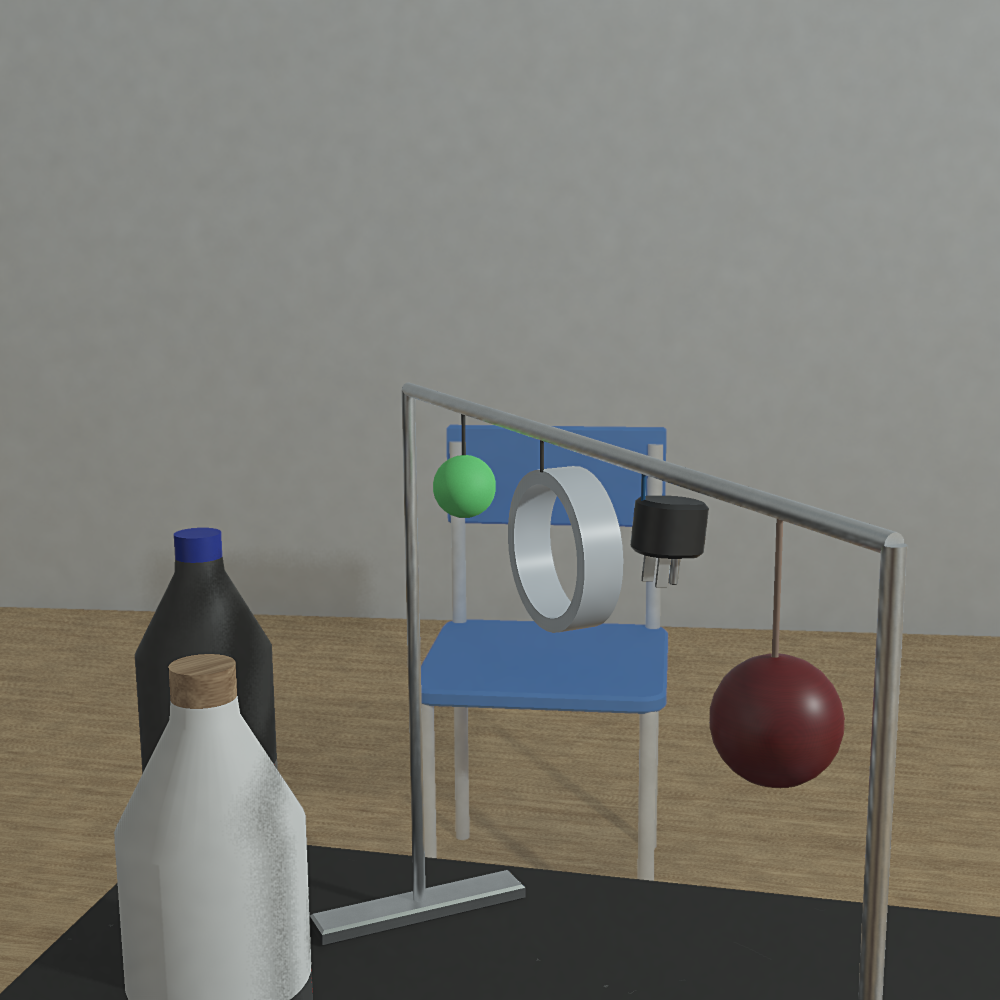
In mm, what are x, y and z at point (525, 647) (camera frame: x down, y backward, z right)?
(274, -2580, 47)

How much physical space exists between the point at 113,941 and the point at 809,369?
331.7cm

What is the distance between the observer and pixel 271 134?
13.373 feet

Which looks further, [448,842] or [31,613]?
[31,613]

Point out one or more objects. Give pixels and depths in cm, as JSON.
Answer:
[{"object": "bottle", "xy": [212, 857], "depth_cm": 61.1}]

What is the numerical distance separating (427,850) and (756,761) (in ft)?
6.352

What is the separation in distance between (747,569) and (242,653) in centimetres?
341.2

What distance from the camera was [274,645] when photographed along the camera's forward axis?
408.6 centimetres

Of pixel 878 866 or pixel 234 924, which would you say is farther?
pixel 234 924

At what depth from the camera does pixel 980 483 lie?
4.028m

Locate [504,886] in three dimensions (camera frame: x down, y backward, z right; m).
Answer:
(0.292, -1.048, 0.003)

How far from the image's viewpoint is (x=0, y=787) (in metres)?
3.102

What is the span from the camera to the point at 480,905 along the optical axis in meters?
1.037

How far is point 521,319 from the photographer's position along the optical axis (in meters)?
4.097

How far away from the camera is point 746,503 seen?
0.588 meters

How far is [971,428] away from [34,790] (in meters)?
2.698

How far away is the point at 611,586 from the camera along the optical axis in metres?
0.752

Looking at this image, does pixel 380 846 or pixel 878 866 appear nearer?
pixel 878 866
